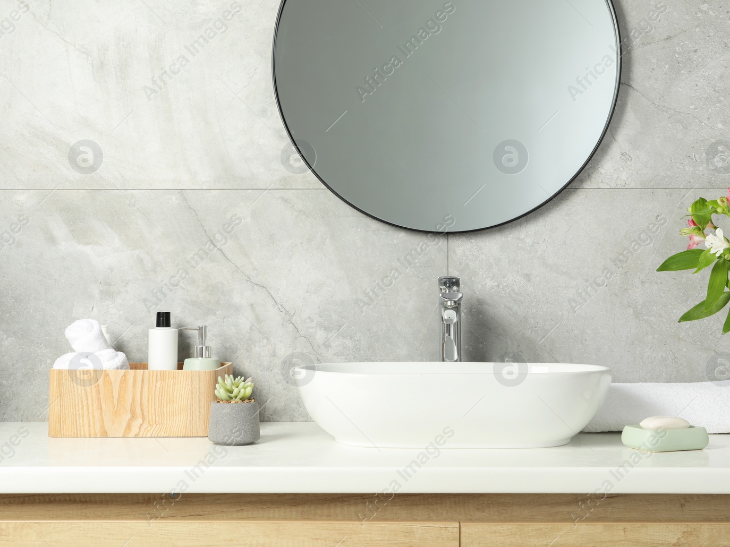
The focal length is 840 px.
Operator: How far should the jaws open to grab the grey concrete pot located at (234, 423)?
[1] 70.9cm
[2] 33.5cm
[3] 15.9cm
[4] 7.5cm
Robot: 4
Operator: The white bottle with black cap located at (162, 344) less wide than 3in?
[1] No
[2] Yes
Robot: 2
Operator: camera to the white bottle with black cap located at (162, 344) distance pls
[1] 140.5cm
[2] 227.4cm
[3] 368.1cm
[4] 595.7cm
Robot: 1
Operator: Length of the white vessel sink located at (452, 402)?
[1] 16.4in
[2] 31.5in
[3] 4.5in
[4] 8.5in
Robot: 1
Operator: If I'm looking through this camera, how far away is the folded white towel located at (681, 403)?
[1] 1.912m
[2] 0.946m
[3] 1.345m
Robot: 3
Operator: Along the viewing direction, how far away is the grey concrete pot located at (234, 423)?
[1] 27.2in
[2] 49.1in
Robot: 2
